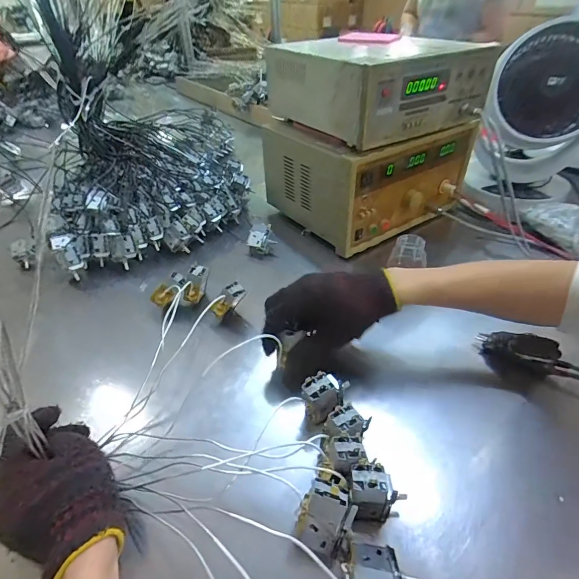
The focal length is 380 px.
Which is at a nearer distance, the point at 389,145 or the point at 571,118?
the point at 389,145

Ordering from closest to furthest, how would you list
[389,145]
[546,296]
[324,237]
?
[546,296], [389,145], [324,237]

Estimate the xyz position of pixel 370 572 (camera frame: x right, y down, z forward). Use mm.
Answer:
(59, 206, 274)

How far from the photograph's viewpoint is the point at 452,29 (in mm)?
1769

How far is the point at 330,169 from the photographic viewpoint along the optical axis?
1.899 ft

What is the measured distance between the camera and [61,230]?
71.6 cm

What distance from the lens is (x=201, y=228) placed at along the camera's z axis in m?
0.691

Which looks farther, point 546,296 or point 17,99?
point 17,99

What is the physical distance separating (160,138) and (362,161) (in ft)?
1.832

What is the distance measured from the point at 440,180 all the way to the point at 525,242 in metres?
0.191

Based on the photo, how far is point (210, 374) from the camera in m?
0.455

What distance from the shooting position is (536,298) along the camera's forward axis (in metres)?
0.392

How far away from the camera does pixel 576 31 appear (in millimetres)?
631

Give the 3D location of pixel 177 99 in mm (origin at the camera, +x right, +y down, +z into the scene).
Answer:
(-513, -868, 1712)

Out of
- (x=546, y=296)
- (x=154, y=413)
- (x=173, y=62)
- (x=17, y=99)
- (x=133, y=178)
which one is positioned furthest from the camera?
(x=173, y=62)

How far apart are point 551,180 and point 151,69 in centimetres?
181.6

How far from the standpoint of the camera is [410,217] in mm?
712

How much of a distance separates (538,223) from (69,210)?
0.885 m

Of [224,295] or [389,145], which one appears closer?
[224,295]

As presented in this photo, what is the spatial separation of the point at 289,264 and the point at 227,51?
1.735 meters

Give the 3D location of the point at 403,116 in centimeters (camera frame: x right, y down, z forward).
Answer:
(16.7, -25.3, 55.0)

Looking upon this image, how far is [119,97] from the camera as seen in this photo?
1.612m

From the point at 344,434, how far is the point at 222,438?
0.529 feet
